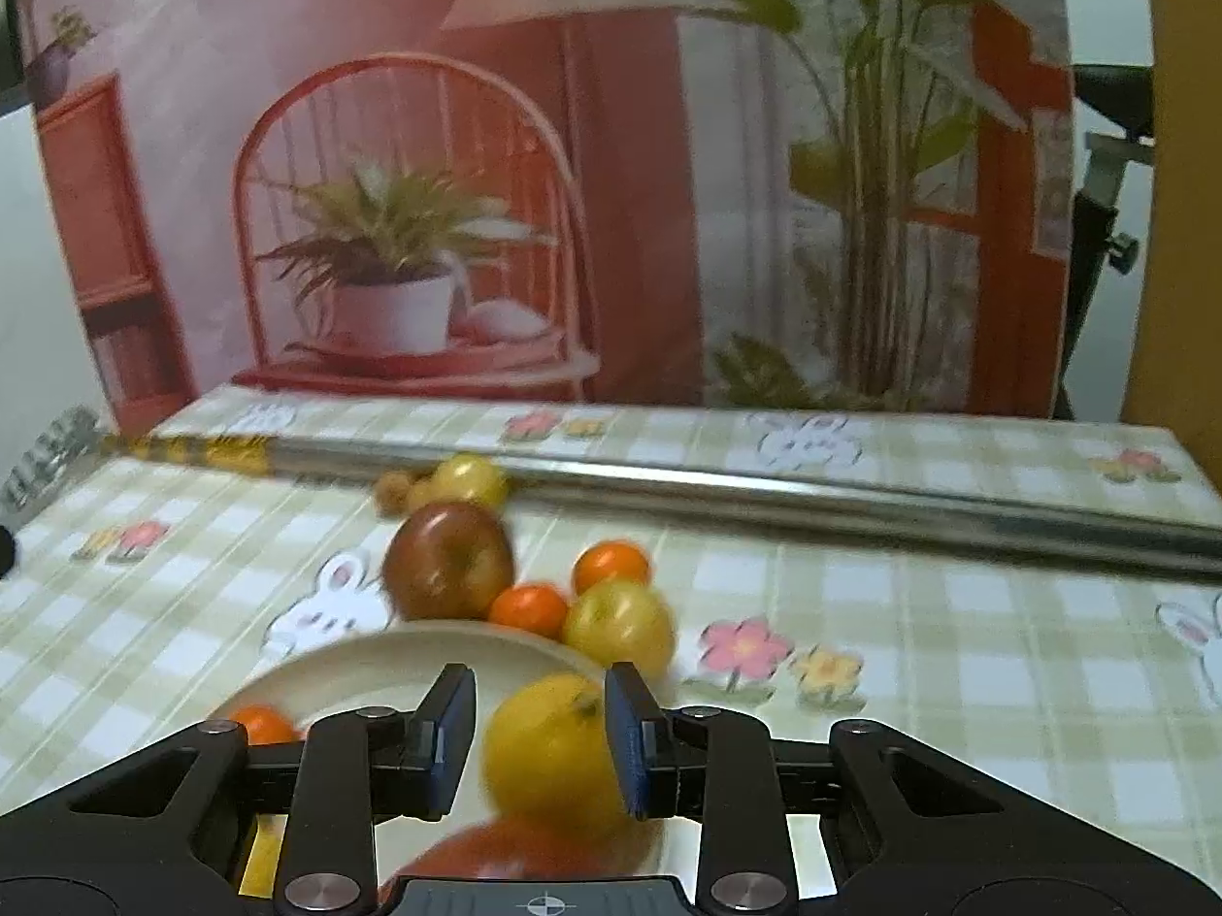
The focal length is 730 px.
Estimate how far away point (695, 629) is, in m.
0.340
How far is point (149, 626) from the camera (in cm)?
38.7
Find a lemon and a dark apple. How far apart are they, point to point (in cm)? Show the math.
Lemon: at (546, 748), depth ≈ 21.3 cm
Dark apple: at (449, 565), depth ≈ 32.8 cm
Difference across the image ≈ 6.4 cm
Depth difference = 32.8 − 21.3 = 11.5 cm
Total distance = √(difference across the image² + depth difference²) = √(6.4² + 11.5²) = 13.2 cm
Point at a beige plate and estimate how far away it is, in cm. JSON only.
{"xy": [389, 670], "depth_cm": 31.9}
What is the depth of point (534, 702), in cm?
22.6
